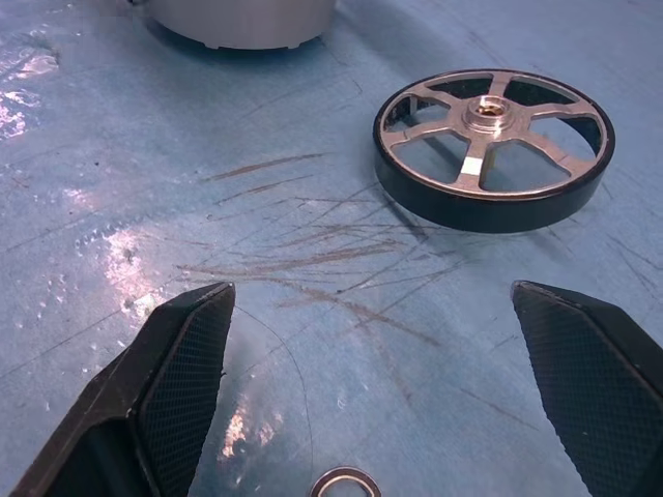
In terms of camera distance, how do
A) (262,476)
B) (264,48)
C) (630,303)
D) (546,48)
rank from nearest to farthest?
(262,476)
(630,303)
(264,48)
(546,48)

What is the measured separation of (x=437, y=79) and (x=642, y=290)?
11.9cm

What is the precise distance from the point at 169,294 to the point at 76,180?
2.27 inches

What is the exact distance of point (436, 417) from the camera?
11.9 cm

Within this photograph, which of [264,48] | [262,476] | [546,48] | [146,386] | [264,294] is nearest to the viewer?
[146,386]

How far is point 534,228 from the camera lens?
5.34 inches

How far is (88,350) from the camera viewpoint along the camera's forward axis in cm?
11.3

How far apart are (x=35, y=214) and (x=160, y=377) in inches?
4.09

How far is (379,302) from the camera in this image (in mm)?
136

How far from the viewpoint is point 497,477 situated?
113 millimetres

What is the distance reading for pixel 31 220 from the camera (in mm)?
131

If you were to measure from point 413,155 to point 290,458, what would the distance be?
0.127 metres

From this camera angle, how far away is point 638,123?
21.3cm

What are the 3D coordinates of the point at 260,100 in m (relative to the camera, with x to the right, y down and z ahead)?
(-0.030, -0.066, 0.177)

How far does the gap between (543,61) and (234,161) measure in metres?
0.194

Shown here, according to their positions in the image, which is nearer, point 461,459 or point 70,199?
point 461,459

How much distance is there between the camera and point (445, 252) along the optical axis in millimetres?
151

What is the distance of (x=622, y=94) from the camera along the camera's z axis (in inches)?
8.91

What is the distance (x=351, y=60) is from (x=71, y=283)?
0.160 m

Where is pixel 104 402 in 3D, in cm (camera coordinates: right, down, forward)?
(-3.3, 2.2, 5.9)

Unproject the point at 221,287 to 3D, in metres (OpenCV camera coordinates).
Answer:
(-0.026, 0.009, 0.097)

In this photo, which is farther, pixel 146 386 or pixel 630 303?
pixel 630 303

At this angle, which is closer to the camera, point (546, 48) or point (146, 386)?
point (146, 386)
